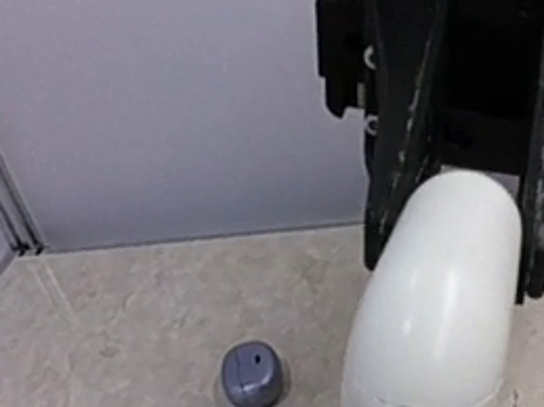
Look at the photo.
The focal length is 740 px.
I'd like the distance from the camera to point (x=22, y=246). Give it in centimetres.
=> About 97.8 centimetres from the camera.
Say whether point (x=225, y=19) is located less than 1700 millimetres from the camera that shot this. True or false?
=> true
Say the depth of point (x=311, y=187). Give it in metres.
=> Its depth is about 0.834 metres.
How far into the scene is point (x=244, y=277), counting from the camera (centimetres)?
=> It's roughly 72.1 centimetres from the lens.
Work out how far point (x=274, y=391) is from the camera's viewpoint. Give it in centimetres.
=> Point (x=274, y=391) sits about 56.1 centimetres away.
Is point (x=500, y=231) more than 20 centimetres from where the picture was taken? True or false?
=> false
